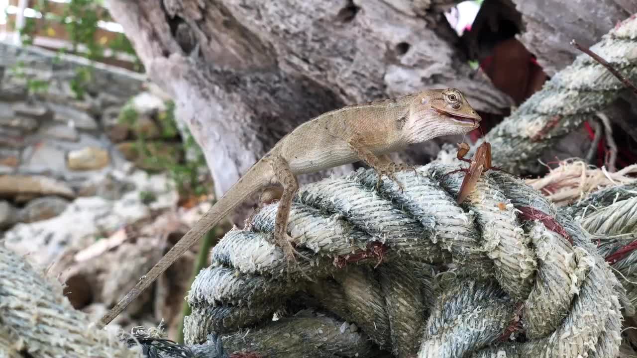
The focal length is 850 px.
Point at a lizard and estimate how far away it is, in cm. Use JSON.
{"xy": [320, 154], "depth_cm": 43.1}
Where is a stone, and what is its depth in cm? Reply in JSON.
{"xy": [154, 156], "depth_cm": 153.3}
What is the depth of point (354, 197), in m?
0.35
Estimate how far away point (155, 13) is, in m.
0.67
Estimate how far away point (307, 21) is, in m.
0.58
